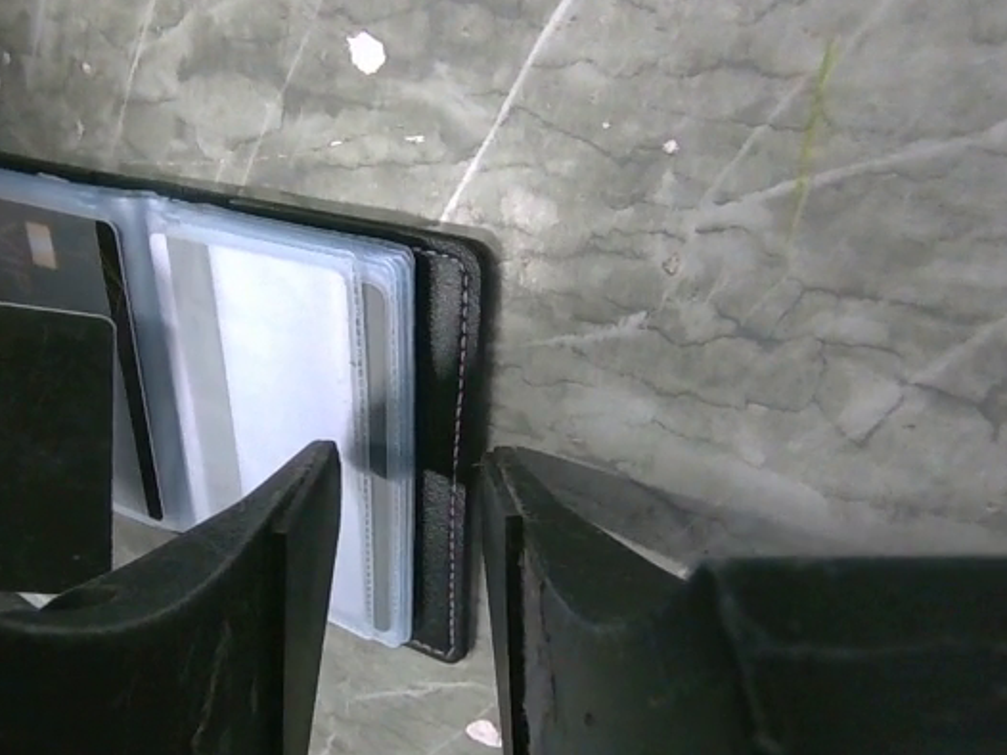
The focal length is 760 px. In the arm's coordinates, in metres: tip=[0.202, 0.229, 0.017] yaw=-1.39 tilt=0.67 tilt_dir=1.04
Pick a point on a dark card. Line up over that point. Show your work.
Dark card: pixel (6, 386)
Going straight down, the gripper lands at: (423, 451)
Error right in the image ≈ -0.089 m
Error up in the image ≈ 0.004 m
Image right, in the arm's axes = (cos(yaw), sin(yaw)) = (cos(-1.39), sin(-1.39)) = (0.180, -0.984)
Image up, in the arm's axes = (-sin(yaw), cos(yaw)) = (0.984, 0.180)
Move = error right · image right + error up · image up = -0.089 · (0.180, -0.984) + 0.004 · (0.984, 0.180) = (-0.012, 0.088) m
Goal = tip + move = (0.202, 0.229) + (-0.012, 0.088) = (0.190, 0.317) m
Distance to move = √((-0.012)² + 0.088²) = 0.089 m
Lined up before moving (within 0.02 m)? 0.089 ≥ 0.02, so no
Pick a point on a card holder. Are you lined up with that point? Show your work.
Card holder: pixel (452, 265)
Going straight down, the gripper lands at: (423, 451)
Error right in the image ≈ 0.003 m
Error up in the image ≈ 0.038 m
Image right, in the arm's axes = (cos(yaw), sin(yaw)) = (cos(-1.39), sin(-1.39)) = (0.180, -0.984)
Image up, in the arm's axes = (-sin(yaw), cos(yaw)) = (0.984, 0.180)
Move = error right · image right + error up · image up = 0.003 · (0.180, -0.984) + 0.038 · (0.984, 0.180) = (0.038, 0.004) m
Goal = tip + move = (0.202, 0.229) + (0.038, 0.004) = (0.240, 0.233) m
Distance to move = √(0.038² + 0.004²) = 0.038 m
Lined up (within 0.02 m)? 0.038 ≥ 0.02, so no
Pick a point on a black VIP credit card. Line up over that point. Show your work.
Black VIP credit card: pixel (44, 257)
Going straight down, the gripper lands at: (423, 451)
Error right in the image ≈ -0.108 m
Error up in the image ≈ 0.022 m
Image right, in the arm's axes = (cos(yaw), sin(yaw)) = (cos(-1.39), sin(-1.39)) = (0.180, -0.984)
Image up, in the arm's axes = (-sin(yaw), cos(yaw)) = (0.984, 0.180)
Move = error right · image right + error up · image up = -0.108 · (0.180, -0.984) + 0.022 · (0.984, 0.180) = (0.002, 0.110) m
Goal = tip + move = (0.202, 0.229) + (0.002, 0.110) = (0.204, 0.339) m
Distance to move = √(0.002² + 0.110²) = 0.110 m
Lined up before moving (within 0.02 m)? 0.110 ≥ 0.02, so no
